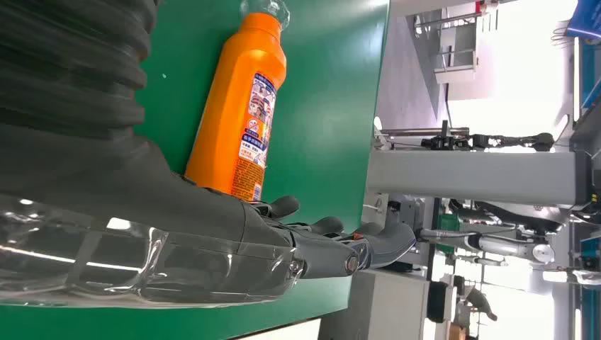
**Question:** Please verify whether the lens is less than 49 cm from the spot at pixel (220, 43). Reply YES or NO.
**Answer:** YES.

